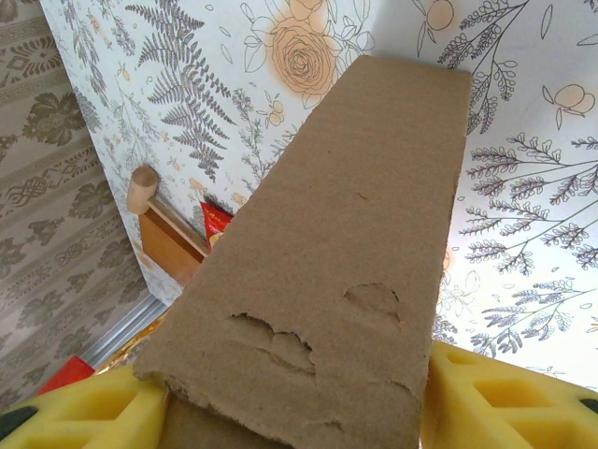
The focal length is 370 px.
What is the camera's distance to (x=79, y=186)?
48.5 cm

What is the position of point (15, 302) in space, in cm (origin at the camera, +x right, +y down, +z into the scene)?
(-40.0, 10.9, 50.3)

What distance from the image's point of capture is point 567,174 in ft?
0.519

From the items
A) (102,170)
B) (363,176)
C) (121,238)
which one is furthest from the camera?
(121,238)

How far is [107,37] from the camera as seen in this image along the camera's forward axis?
291 millimetres

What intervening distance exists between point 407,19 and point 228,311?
14.7 cm

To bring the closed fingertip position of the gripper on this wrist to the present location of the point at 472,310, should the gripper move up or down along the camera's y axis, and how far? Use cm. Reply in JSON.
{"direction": "down", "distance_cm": 2.2}

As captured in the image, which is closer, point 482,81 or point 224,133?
point 482,81

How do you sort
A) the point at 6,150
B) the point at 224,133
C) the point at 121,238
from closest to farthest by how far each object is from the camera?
the point at 224,133 → the point at 6,150 → the point at 121,238

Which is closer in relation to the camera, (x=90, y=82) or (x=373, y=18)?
(x=373, y=18)

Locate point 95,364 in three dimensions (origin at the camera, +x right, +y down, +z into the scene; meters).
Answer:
(-0.406, 0.276, 0.712)

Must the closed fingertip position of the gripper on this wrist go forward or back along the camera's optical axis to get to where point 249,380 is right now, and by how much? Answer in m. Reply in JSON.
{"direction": "back", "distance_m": 0.024}

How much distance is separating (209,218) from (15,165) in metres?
0.238

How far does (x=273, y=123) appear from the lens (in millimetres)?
245

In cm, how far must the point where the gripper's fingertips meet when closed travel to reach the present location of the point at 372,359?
2.7

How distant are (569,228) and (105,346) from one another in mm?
800

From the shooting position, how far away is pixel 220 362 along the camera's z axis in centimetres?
7.1

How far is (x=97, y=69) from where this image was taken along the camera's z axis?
33.0cm

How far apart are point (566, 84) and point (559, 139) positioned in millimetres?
23

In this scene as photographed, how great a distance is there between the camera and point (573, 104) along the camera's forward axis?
0.141 m

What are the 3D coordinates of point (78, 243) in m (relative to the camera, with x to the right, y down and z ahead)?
(-0.333, 0.029, 0.539)

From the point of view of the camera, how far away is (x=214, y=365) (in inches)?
2.78

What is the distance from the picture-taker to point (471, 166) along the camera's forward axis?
18.2 cm

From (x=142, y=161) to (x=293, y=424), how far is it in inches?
15.19

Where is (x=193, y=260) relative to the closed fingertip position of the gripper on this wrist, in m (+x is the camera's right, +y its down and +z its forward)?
(-0.131, 0.008, 0.345)

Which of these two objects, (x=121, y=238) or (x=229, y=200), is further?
(x=121, y=238)

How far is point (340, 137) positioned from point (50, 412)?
0.336 ft
